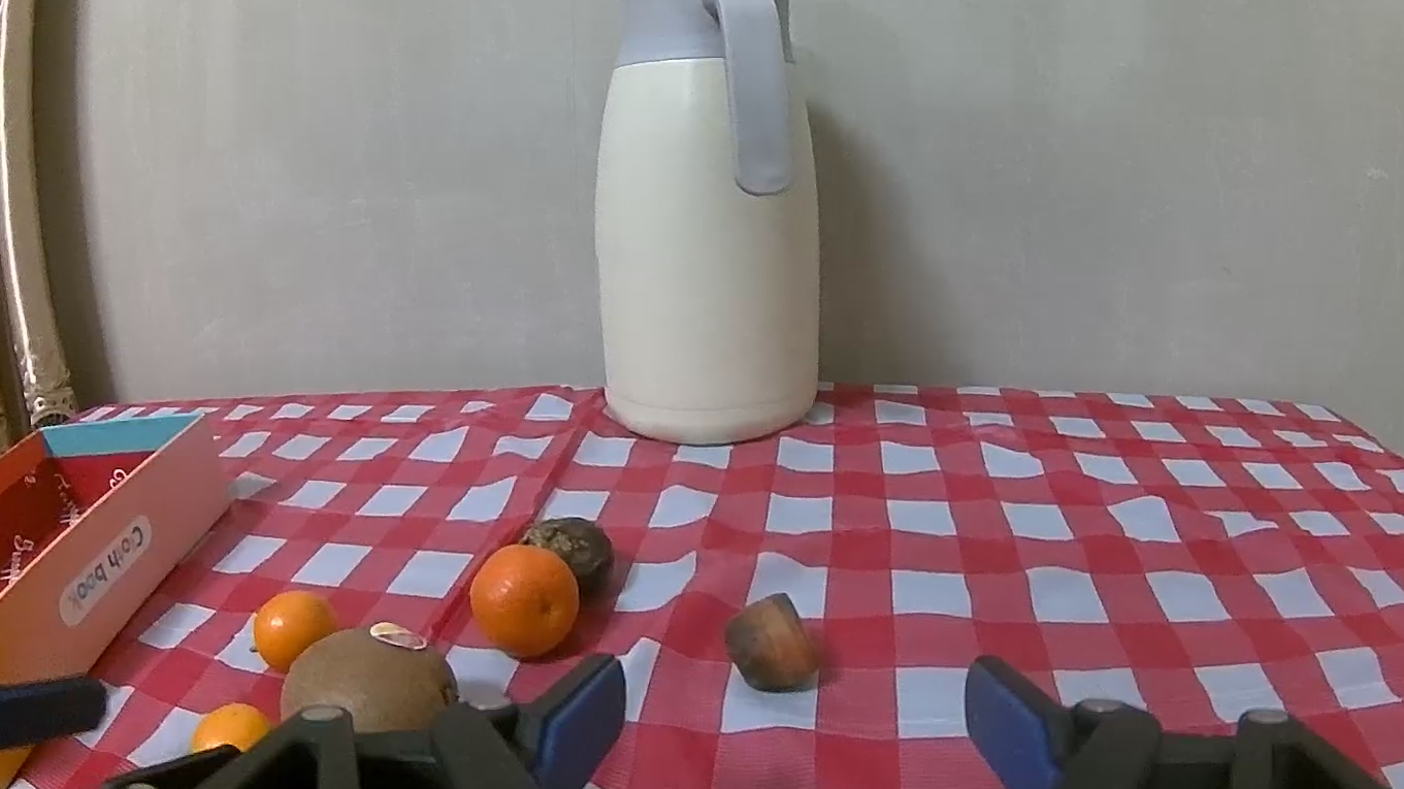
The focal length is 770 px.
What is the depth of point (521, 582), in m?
0.248
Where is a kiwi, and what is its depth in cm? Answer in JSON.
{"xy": [390, 688], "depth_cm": 18.9}
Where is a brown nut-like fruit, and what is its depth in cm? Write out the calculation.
Pixel: (768, 642)
Opposite edges: (749, 607), (792, 689)
Size in the image = √((792 - 749)² + (689 - 607)²) = 93 px
True size ≈ 2.9 cm
Distance from the camera = focal length · true size / size in the image = 770 · 2.9 / 93 = 24.0 cm
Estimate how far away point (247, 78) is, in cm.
44.6
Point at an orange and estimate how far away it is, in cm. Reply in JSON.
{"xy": [521, 595], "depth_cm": 24.6}
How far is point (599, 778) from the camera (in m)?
0.210
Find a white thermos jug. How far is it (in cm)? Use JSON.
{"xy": [705, 199], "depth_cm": 36.6}
